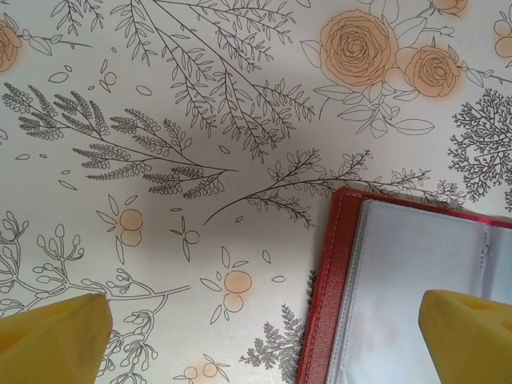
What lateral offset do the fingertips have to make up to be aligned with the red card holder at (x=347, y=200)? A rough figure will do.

right: 4 cm

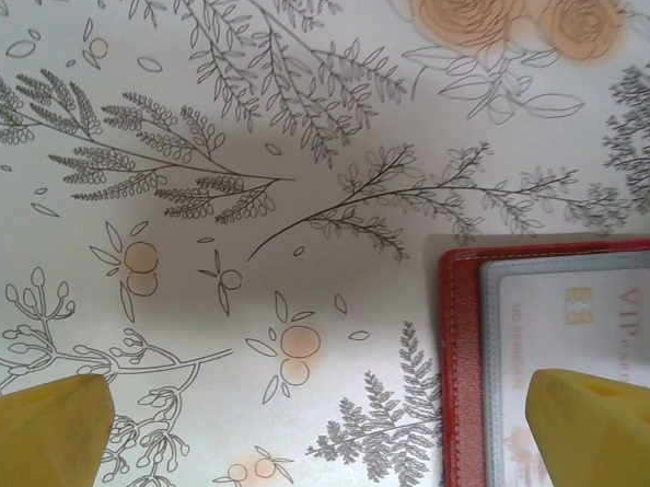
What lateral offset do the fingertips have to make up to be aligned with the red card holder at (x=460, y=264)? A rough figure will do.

right: 5 cm

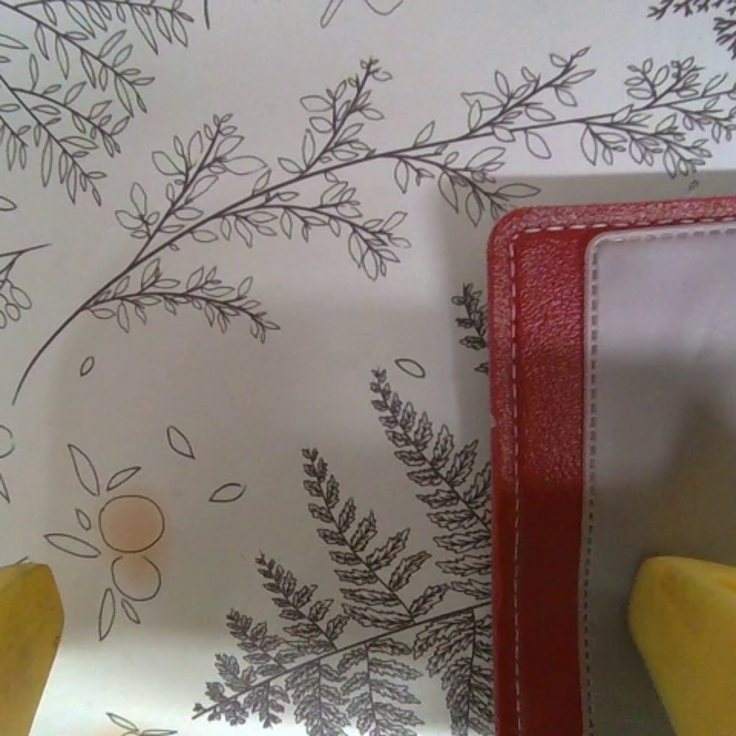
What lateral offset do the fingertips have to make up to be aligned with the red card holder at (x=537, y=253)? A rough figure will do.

right: 3 cm

